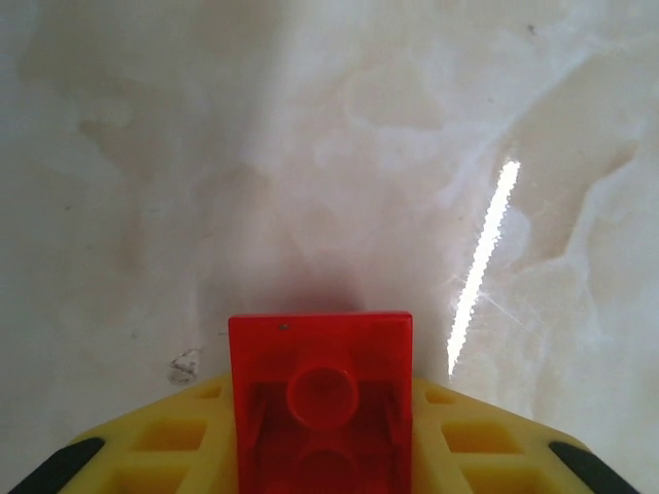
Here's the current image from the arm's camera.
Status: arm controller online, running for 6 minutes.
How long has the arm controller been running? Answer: 6 minutes
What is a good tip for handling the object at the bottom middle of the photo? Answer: Hold it steadily by its sides so that it doesn't slip.
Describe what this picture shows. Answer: A red plastic toy brick with its hollow side visible sits between two yellow gripper fingers with black parts, above a shiny, marbled beige surface with a bright streak of reflected light.
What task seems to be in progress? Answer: Gripping a toy brick
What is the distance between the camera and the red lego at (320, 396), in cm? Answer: 7.0
